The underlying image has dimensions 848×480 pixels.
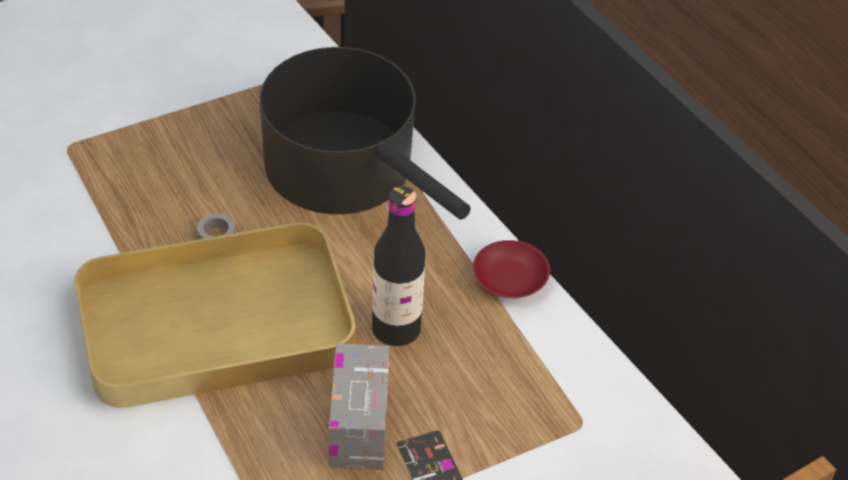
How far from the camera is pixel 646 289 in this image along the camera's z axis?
2.383 meters

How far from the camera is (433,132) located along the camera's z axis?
9.087 feet

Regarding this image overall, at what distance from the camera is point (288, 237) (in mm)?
2114

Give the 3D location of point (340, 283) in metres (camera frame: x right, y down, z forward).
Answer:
(-0.101, 0.053, 2.040)

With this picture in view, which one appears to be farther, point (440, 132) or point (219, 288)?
point (440, 132)

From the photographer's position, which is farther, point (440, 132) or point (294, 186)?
point (440, 132)

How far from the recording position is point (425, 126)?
2.786 m

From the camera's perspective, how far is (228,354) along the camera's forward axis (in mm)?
2004

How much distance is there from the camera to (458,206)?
199.0 cm

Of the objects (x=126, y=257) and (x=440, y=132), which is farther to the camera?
(x=440, y=132)

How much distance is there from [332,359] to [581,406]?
0.981 ft

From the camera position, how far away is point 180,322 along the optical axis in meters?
2.034

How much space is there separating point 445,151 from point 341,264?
0.685 m

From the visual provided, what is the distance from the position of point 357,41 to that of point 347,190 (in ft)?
2.610

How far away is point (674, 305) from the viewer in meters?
2.335

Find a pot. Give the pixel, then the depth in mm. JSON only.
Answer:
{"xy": [342, 119], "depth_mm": 2285}

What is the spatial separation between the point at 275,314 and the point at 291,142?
0.217 metres

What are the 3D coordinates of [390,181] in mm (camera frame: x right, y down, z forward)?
(-43, -75, 2166)

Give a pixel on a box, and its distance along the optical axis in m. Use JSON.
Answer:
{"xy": [359, 406], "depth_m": 1.868}
